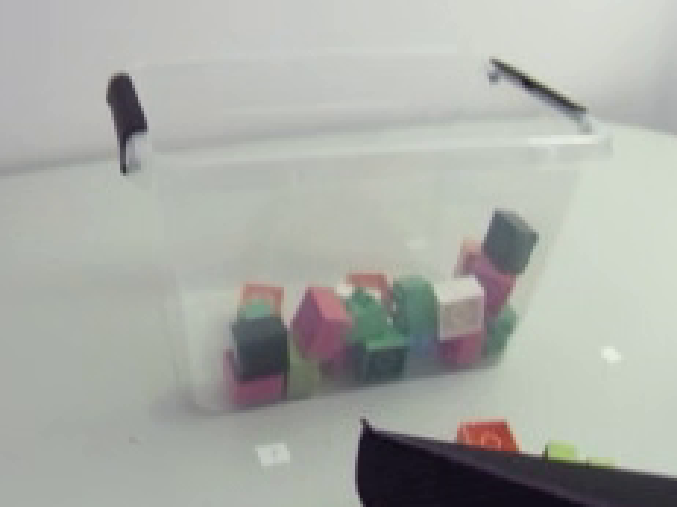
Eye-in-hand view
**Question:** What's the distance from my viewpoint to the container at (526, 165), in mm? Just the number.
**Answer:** 351

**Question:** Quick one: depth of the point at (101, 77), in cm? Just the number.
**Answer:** 67.9

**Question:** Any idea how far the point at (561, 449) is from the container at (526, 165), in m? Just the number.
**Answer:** 0.159

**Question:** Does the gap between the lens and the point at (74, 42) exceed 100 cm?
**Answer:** No

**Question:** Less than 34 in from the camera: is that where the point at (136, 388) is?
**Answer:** Yes

